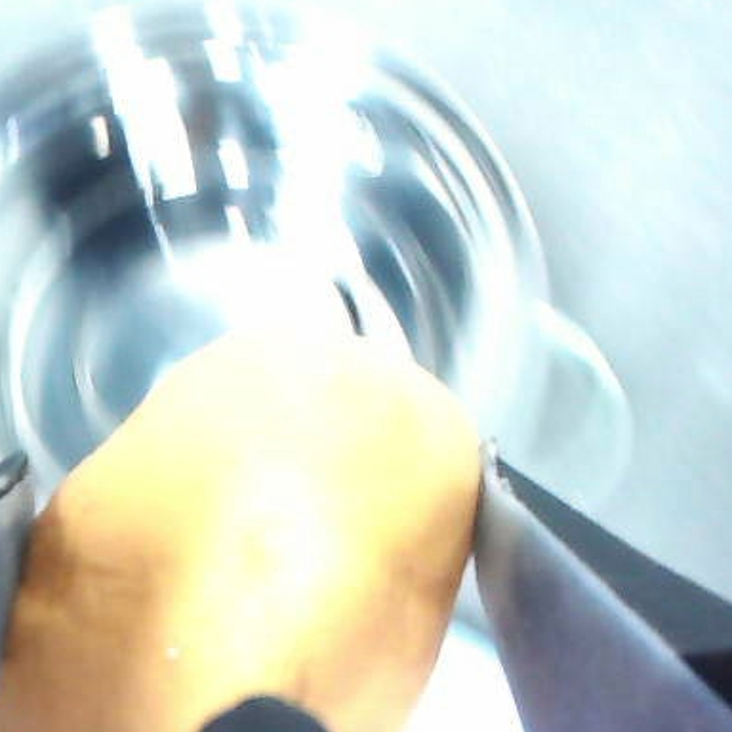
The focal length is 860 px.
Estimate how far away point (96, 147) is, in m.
0.365
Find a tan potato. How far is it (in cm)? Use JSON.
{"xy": [265, 536], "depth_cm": 9.8}
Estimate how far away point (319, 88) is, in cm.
34.7
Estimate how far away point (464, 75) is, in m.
0.493
